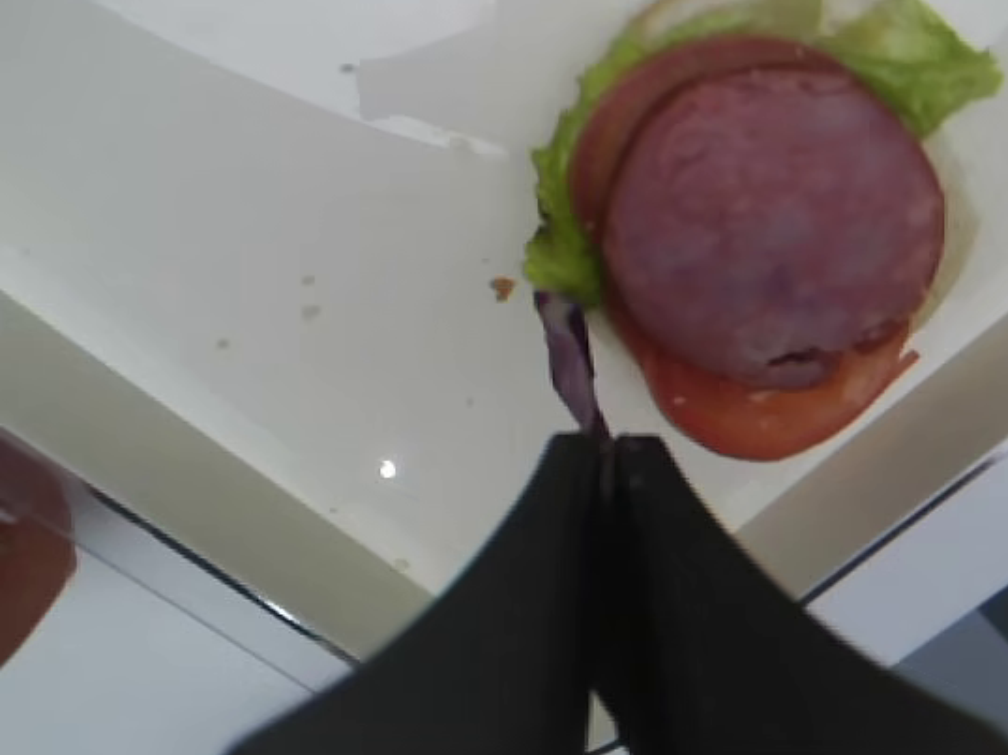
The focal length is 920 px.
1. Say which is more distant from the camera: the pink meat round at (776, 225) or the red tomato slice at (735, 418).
the red tomato slice
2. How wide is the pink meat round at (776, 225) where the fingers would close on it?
Something like 6.0 centimeters.
